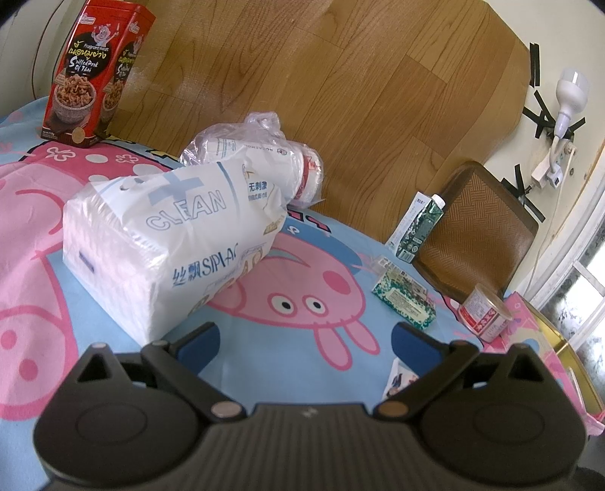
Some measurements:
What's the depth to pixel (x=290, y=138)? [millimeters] Somewhere near 420 millimeters.
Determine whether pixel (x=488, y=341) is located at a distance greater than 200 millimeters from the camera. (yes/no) Yes
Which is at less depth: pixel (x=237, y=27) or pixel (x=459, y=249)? It's pixel (x=237, y=27).
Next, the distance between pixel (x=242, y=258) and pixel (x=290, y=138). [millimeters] About 318 millimeters.
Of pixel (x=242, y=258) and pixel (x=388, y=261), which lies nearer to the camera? Going with pixel (x=242, y=258).
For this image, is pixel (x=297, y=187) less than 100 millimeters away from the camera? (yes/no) No
